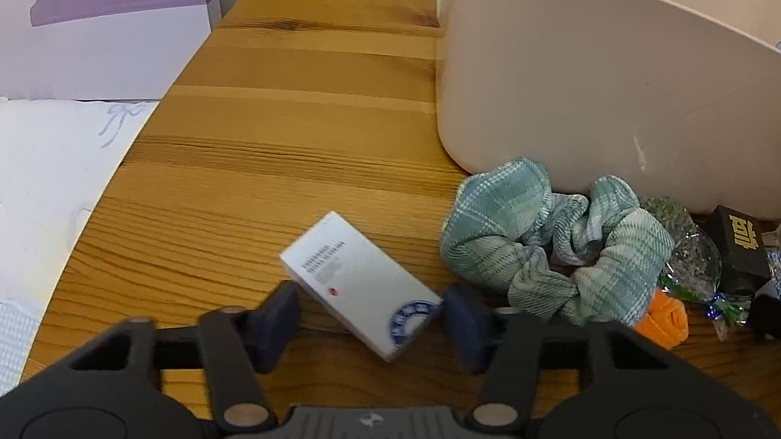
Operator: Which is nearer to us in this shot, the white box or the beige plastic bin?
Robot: The beige plastic bin.
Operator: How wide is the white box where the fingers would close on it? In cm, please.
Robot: 3 cm.
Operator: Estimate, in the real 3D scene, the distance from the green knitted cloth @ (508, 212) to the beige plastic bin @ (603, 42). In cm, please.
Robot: 7 cm.
